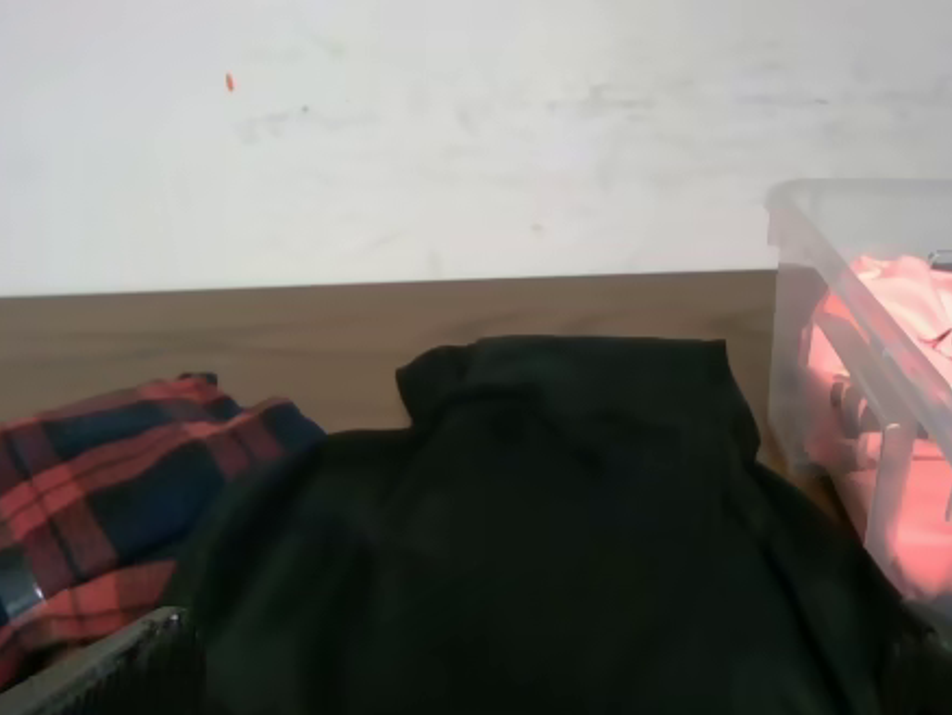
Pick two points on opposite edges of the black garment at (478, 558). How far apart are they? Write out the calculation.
True size ≈ 26.7 cm
Endpoints: (185, 558), (866, 558)
Size in the image = 866 − 185 = 681 px
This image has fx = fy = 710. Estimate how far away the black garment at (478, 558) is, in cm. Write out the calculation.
Depth = focal length × true size ÷ size in the image = 710 × 26.7 ÷ 681 = 27.8 cm
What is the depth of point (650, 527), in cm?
30.0
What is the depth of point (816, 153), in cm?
57.0
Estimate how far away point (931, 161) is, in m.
0.578
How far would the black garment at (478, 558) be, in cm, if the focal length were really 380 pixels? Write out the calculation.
Depth = focal length × true size ÷ size in the image = 380 × 26.7 ÷ 681 = 14.9 cm
